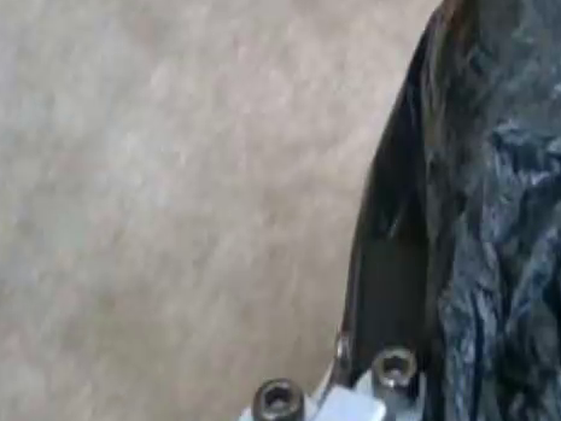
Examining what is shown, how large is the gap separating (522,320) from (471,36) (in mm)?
48

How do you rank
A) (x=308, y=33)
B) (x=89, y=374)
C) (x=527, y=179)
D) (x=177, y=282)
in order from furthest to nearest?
1. (x=308, y=33)
2. (x=177, y=282)
3. (x=89, y=374)
4. (x=527, y=179)

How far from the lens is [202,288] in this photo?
1.339ft

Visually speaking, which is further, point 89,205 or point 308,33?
point 308,33

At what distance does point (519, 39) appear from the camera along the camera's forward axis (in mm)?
114

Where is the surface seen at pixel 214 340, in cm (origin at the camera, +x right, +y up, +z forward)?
(-4.0, -6.3, 39.4)

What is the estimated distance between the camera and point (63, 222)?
403 millimetres

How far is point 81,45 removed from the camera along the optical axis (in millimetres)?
472

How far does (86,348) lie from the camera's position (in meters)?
0.371

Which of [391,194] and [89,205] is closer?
[391,194]

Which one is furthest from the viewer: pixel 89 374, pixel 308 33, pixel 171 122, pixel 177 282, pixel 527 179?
pixel 308 33

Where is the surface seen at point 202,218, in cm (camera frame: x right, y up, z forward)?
(-5.2, -0.5, 43.3)

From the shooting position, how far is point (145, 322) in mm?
388

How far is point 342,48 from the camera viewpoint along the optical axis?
0.558 metres

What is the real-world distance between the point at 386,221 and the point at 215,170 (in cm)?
32.6

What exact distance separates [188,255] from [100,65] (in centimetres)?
13.3

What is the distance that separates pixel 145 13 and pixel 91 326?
8.31 inches

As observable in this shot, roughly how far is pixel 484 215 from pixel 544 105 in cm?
2.3

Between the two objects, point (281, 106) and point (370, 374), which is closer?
point (370, 374)

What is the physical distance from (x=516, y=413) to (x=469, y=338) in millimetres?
12

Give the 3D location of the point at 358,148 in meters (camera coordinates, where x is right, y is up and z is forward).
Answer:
(0.069, 0.040, 0.507)

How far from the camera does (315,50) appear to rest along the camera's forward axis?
54.8 centimetres

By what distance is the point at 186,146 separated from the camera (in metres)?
0.458
